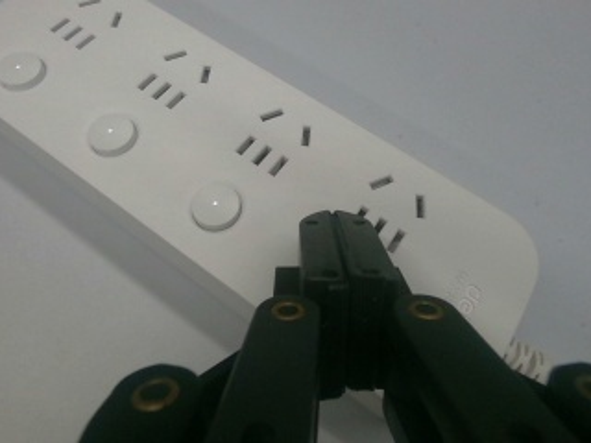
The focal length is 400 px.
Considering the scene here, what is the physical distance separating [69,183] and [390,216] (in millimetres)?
113

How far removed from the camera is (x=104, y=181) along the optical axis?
120 millimetres

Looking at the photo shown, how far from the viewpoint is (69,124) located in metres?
0.126

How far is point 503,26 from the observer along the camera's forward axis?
0.662 feet

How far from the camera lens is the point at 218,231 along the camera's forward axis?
11.6cm

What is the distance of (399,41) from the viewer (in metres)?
0.193

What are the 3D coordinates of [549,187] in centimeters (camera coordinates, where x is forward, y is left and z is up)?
(16.5, -10.4, 1.4)

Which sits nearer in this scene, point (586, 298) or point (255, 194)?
point (255, 194)

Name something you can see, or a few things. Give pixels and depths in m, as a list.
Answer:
- strip (176, 130): 0.129 m

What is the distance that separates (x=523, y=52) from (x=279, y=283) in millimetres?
185

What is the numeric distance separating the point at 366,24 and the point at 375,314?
167 millimetres

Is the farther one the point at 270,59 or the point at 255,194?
the point at 270,59

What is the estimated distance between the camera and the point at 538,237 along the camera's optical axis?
15.6 centimetres

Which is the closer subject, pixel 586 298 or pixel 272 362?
pixel 272 362

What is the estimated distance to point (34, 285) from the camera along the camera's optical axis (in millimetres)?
135

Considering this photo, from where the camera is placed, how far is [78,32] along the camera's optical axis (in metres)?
0.141

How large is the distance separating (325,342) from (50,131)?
11.0cm

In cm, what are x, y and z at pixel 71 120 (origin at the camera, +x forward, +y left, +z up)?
(12.7, 7.2, 3.2)
